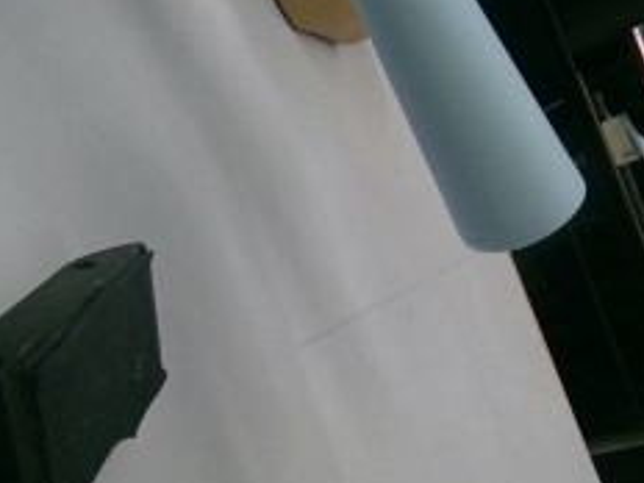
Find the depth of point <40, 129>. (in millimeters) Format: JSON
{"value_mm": 122}
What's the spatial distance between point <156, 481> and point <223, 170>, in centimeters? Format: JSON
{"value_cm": 8.5}
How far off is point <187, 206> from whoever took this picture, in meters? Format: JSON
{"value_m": 0.150}
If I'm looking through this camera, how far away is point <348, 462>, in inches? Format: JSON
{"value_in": 6.6}
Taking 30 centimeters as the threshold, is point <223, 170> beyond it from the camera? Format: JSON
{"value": false}
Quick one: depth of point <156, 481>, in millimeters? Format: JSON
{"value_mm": 114}
